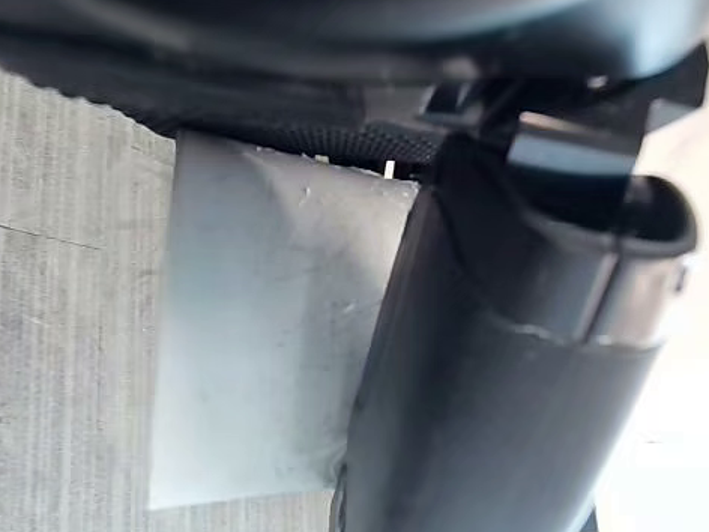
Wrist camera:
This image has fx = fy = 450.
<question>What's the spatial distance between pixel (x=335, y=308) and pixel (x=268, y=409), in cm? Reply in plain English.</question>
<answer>Just about 2.2 centimetres.</answer>
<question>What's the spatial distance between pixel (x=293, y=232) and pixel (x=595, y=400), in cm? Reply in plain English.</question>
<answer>Just about 5.7 centimetres.</answer>
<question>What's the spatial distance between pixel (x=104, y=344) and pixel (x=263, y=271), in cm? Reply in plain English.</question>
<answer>Just about 82.2 centimetres.</answer>
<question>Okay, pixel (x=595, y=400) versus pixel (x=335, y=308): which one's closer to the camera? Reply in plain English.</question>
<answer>Pixel (x=595, y=400) is nearer the lens.</answer>
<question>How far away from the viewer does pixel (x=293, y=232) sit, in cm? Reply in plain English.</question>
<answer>8.6 centimetres.</answer>
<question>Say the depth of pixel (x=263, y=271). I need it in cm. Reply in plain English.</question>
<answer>Pixel (x=263, y=271) sits about 8.5 centimetres away.</answer>
